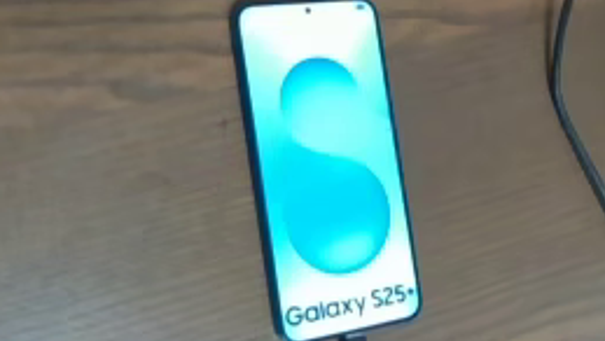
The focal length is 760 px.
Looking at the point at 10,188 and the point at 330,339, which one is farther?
the point at 330,339

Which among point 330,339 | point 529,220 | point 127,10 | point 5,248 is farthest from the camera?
point 529,220

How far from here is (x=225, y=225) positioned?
0.342 m

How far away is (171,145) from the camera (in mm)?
334

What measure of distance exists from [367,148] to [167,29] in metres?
0.111

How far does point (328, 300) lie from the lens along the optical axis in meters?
0.353

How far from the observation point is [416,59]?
1.305 feet

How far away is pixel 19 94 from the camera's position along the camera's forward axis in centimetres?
30.6

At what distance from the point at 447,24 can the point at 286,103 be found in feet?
0.362

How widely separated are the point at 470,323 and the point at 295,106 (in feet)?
0.476

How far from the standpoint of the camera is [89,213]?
315 millimetres

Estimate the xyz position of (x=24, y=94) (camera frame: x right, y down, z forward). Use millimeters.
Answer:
(-117, -32, 307)

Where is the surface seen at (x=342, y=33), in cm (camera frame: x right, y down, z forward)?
(1.8, -6.6, 36.9)

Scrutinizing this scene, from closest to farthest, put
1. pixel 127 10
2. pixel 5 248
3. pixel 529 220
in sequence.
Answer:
1. pixel 5 248
2. pixel 127 10
3. pixel 529 220

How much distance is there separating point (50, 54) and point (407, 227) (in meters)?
0.186

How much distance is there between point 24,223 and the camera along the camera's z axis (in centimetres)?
30.3

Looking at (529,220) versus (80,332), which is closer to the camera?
(80,332)

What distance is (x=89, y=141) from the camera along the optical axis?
0.318 meters

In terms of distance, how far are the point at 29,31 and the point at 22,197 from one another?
0.231ft

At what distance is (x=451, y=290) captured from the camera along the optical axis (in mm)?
394

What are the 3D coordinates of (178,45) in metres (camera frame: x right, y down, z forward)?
(-0.057, -0.057, 0.340)

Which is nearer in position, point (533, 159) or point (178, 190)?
point (178, 190)

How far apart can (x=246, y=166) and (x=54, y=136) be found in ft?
0.288
